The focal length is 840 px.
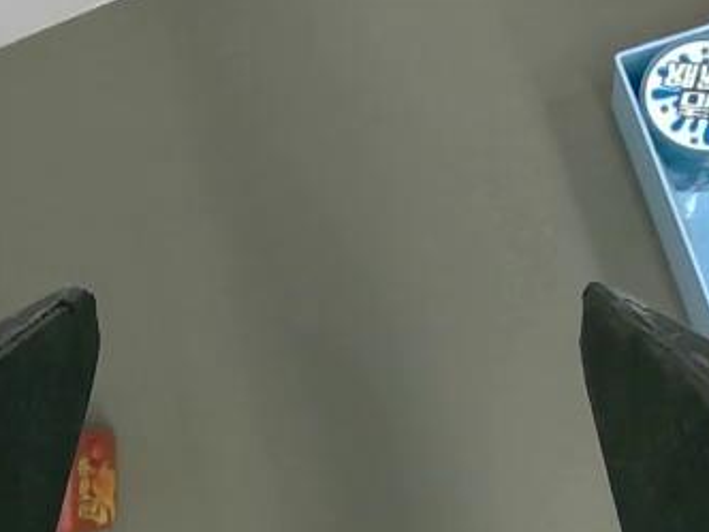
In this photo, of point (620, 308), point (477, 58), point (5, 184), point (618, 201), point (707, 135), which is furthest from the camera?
point (5, 184)

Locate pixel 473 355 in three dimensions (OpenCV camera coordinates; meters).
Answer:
(0.067, 0.050, 0.481)

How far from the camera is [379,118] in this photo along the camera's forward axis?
51.8cm

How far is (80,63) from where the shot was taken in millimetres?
563

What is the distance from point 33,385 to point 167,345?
399 millimetres

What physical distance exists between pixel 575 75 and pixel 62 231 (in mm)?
340

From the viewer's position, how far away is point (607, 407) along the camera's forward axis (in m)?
0.136

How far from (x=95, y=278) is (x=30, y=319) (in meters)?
0.422

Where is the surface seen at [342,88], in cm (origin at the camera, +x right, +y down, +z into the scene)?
(-0.8, -11.3, 52.6)

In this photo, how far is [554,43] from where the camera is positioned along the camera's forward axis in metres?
0.508

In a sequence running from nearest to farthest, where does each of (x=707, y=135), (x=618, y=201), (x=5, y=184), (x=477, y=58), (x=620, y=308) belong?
(x=620, y=308) < (x=707, y=135) < (x=618, y=201) < (x=477, y=58) < (x=5, y=184)

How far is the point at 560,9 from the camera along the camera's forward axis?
511 millimetres

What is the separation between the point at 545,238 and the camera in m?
0.486

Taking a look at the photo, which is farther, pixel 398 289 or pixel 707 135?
pixel 398 289

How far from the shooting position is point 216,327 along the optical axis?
0.510 metres

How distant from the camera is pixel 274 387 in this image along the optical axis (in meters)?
0.497

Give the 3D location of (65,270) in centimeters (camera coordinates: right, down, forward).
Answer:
(-18.7, 0.2, 53.5)

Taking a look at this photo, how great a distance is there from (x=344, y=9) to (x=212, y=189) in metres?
0.146

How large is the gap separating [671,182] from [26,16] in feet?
1.414

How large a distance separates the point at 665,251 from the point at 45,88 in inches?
16.31

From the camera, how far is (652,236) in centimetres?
47.6

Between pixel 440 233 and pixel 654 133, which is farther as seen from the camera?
pixel 440 233
